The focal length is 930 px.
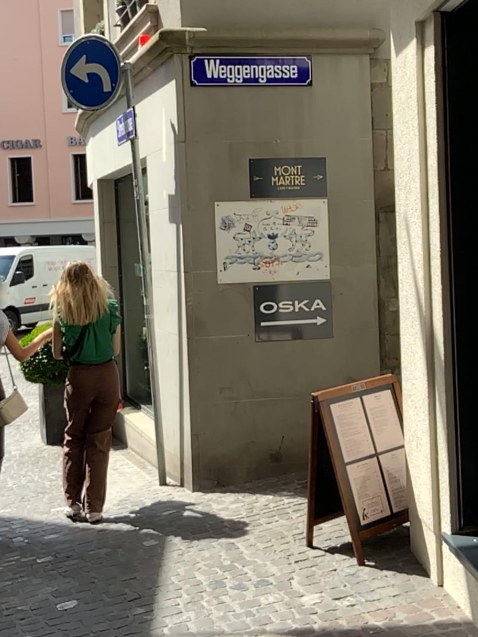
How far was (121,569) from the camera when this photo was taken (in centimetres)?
477

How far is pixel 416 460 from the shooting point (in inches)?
167

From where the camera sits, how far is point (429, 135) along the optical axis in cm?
393

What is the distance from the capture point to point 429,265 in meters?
4.00

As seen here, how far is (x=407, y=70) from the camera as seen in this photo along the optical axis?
4.12m

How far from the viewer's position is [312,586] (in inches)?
167

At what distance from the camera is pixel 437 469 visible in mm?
4066

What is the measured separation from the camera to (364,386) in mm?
4837
